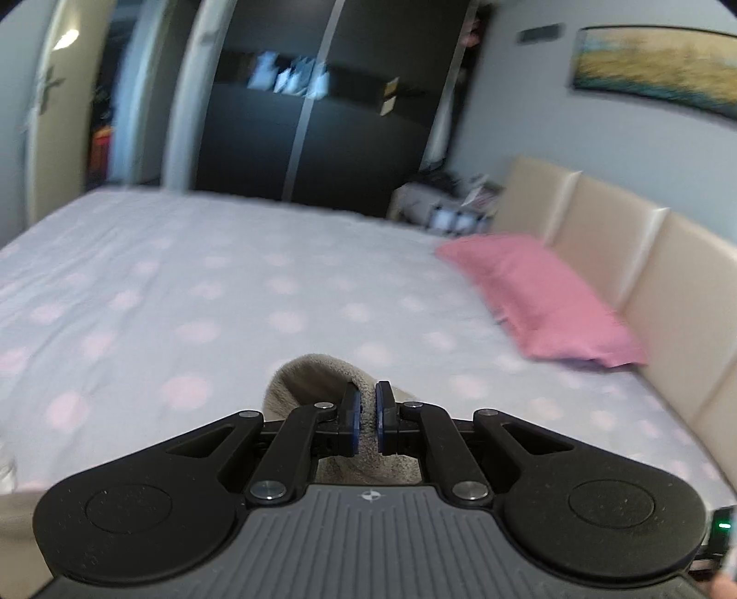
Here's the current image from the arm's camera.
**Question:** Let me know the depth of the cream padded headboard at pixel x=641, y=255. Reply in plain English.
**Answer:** 866 mm from the camera.

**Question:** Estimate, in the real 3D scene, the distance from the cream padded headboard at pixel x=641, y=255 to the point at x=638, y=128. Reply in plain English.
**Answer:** Around 556 mm.

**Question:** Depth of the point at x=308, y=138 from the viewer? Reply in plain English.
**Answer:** About 1994 mm from the camera.

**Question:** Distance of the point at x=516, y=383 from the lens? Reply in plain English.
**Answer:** Its depth is about 661 mm.

